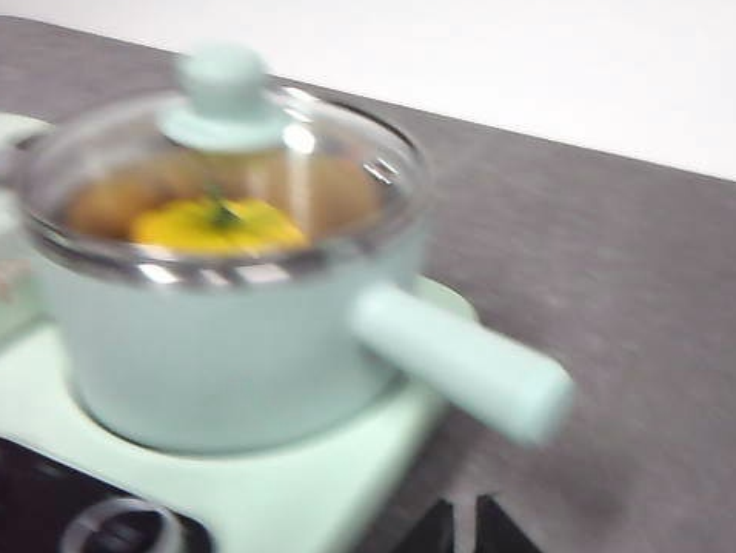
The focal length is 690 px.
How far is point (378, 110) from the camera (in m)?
0.739
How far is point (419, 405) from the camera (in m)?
0.308
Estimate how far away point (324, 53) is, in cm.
77.4
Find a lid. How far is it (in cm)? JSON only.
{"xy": [205, 184], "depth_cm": 34.1}
